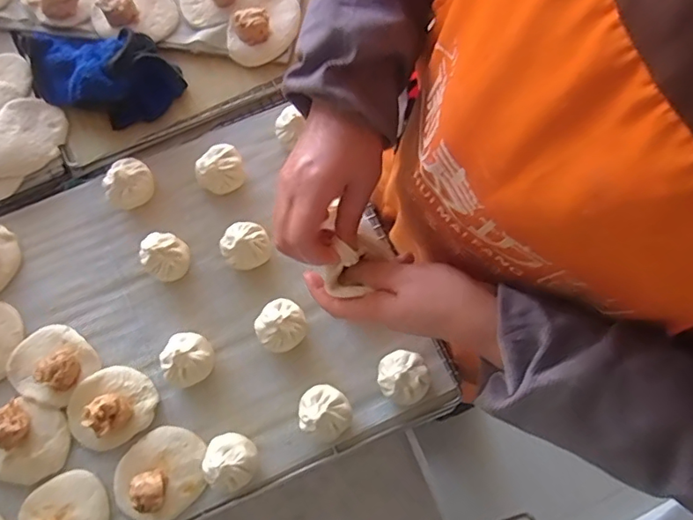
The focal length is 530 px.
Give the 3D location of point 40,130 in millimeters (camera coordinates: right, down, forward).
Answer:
(-364, -155, 601)

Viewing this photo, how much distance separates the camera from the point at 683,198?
0.691ft

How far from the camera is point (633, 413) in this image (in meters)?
0.319

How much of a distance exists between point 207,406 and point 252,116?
349 millimetres

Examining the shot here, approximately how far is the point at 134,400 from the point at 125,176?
0.794ft

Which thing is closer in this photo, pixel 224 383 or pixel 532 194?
pixel 532 194

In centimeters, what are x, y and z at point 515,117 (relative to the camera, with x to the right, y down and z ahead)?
(8.2, -7.0, 26.4)

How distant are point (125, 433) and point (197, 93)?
398mm

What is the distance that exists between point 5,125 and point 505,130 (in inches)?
22.93

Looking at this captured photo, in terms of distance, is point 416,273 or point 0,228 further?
point 0,228

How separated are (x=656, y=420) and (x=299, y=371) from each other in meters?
0.346

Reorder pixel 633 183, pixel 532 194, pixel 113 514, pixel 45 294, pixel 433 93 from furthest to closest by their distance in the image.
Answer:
pixel 45 294 → pixel 113 514 → pixel 433 93 → pixel 532 194 → pixel 633 183

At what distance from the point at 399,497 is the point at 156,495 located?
0.272m

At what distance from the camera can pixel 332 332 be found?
1.914 feet

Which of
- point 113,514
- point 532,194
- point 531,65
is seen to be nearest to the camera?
point 531,65

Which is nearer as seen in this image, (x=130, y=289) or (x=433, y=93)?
(x=433, y=93)

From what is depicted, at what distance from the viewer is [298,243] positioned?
38.3 cm

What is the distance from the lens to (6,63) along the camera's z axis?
0.625 m

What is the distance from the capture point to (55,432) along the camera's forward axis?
531 mm

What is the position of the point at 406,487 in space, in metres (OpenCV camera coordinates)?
(0.067, 0.260, 0.608)

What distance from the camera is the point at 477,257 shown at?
1.248 ft

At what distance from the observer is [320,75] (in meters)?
0.365

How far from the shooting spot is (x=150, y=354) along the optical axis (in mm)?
564
